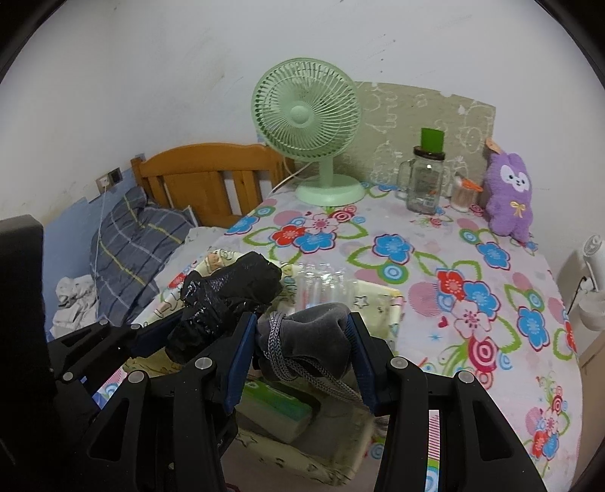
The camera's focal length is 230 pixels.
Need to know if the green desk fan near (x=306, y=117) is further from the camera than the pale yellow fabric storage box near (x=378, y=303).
yep
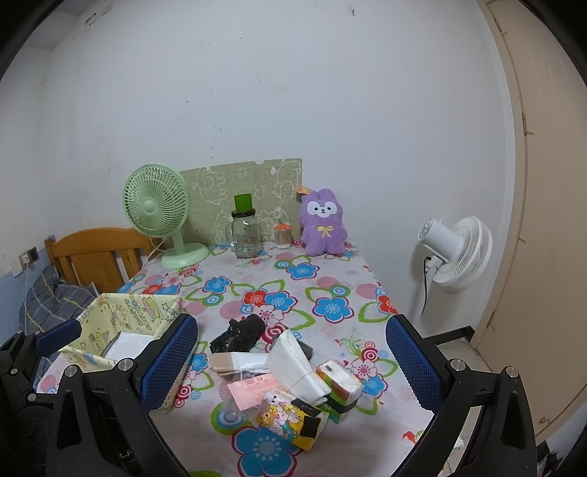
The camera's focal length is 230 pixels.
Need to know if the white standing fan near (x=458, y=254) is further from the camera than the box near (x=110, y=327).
yep
